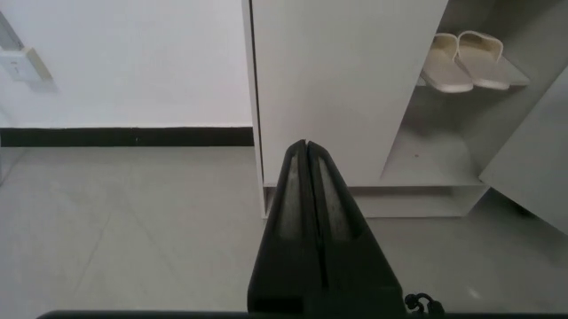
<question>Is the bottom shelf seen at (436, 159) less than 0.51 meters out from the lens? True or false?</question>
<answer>False</answer>
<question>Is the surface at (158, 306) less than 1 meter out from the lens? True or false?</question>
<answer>True</answer>
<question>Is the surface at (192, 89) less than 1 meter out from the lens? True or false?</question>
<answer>True</answer>
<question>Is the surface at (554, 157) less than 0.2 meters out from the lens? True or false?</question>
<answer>False</answer>
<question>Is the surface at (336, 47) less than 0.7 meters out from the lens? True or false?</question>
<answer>True</answer>
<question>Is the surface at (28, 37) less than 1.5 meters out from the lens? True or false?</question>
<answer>True</answer>
